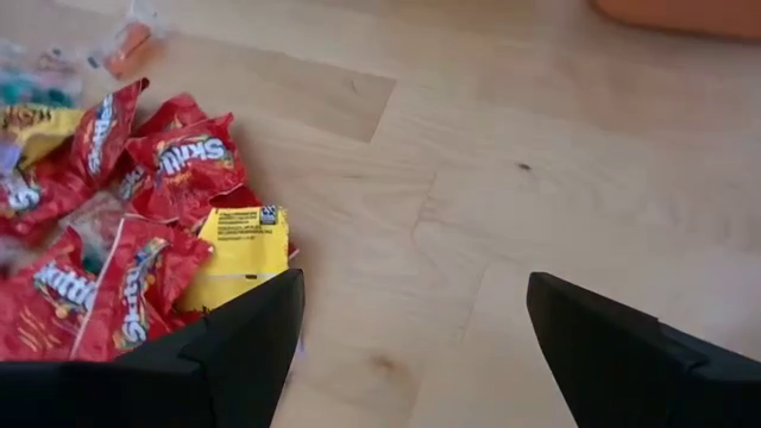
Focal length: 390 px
[INFO] left/right shift for the yellow packet located at (38,125) (millimetres): left by 251
[INFO] depth to the yellow packet located at (38,125) (millimetres): 266
[INFO] Cam-frame TCP up/down to face the yellow packet located at (38,125): up
